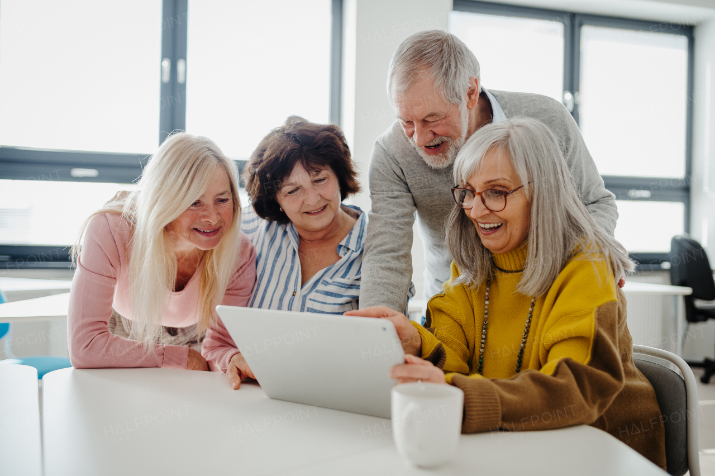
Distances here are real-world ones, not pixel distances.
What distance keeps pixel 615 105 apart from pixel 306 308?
3.90 meters

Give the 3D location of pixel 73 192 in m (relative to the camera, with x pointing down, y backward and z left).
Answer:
(-0.30, -3.27, 1.89)

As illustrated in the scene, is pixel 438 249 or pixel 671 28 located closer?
pixel 438 249

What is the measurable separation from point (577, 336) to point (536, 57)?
12.5 feet

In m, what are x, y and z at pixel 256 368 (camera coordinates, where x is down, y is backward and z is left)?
(0.24, -0.90, 0.19)

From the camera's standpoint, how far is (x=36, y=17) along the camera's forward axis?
3.16m

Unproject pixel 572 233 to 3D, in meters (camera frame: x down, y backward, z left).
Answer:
(-0.01, -1.04, -0.45)

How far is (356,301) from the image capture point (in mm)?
1486

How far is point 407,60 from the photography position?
1371 millimetres

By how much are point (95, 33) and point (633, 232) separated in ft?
14.8

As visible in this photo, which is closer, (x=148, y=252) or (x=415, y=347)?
(x=415, y=347)

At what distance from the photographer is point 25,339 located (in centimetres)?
308

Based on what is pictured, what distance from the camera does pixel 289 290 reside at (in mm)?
1479

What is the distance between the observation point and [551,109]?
5.05 ft

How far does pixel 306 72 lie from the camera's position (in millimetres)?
3662

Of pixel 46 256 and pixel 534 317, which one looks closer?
pixel 534 317

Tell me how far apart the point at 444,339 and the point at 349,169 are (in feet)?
2.33

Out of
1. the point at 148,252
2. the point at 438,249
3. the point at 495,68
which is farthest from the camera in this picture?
the point at 495,68

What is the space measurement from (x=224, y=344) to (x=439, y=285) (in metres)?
0.78

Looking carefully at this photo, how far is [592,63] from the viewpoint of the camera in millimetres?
4195

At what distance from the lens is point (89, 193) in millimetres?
3303

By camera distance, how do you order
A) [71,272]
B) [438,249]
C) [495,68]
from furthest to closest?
[495,68], [71,272], [438,249]

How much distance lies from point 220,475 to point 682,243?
3983mm
